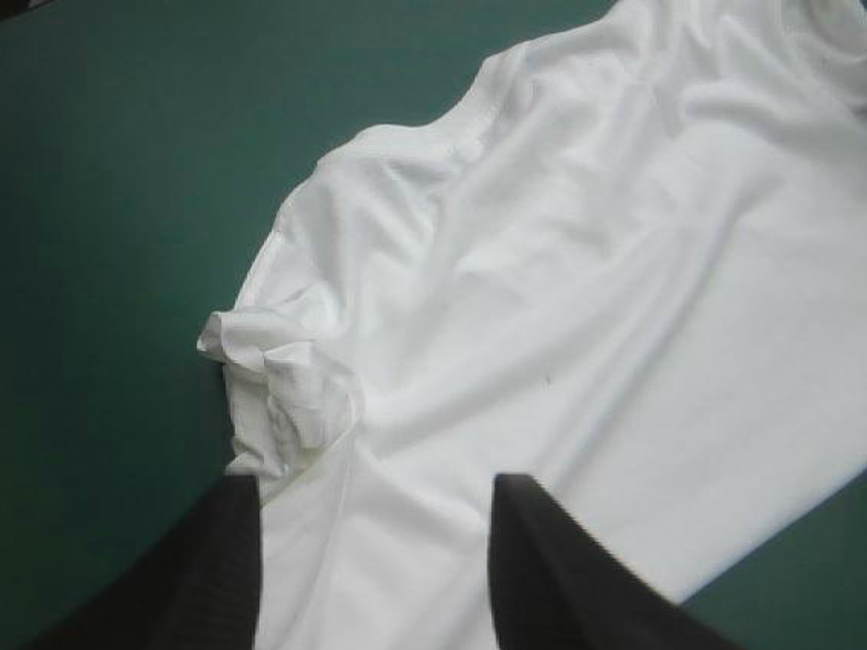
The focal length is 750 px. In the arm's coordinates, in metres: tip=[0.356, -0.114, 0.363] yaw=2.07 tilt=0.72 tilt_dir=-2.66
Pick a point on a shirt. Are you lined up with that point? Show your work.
Shirt: pixel (564, 305)
Where the gripper would land, going straight down: (378, 582)
Offset right in the picture ≈ 0.111 m
Offset up in the picture ≈ 0.148 m
Picture right, in the arm's axes = (cos(yaw), sin(yaw)) = (cos(2.07), sin(2.07)) = (-0.479, 0.878)
Picture up, in the arm's axes = (-sin(yaw), cos(yaw)) = (-0.878, -0.479)
Move = offset right × picture right + offset up × picture up = 0.111 × (-0.479, 0.878) + 0.148 × (-0.878, -0.479) = (-0.183, 0.027) m
New position = tip + move = (0.356, -0.114) + (-0.183, 0.027) = (0.173, -0.087) m
Length of the move = √((-0.183)² + 0.027²) = 0.185 m
Lined up (within 0.02 m)? 0.185 ≥ 0.02, so no
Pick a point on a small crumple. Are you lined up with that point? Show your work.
Small crumple: pixel (281, 389)
Where the gripper would land, going straight down: (378, 582)
Offset right in the picture ≈ -0.042 m
Offset up in the picture ≈ 0.083 m
Picture right, in the arm's axes = (cos(yaw), sin(yaw)) = (cos(2.07), sin(2.07)) = (-0.479, 0.878)
Picture up, in the arm's axes = (-sin(yaw), cos(yaw)) = (-0.878, -0.479)
Move = offset right × picture right + offset up × picture up = -0.042 × (-0.479, 0.878) + 0.083 × (-0.878, -0.479) = (-0.053, -0.077) m
New position = tip + move = (0.356, -0.114) + (-0.053, -0.077) = (0.303, -0.191) m
Length of the move = √((-0.053)² + (-0.077)²) = 0.093 m
Lined up (within 0.02 m)? 0.093 ≥ 0.02, so no
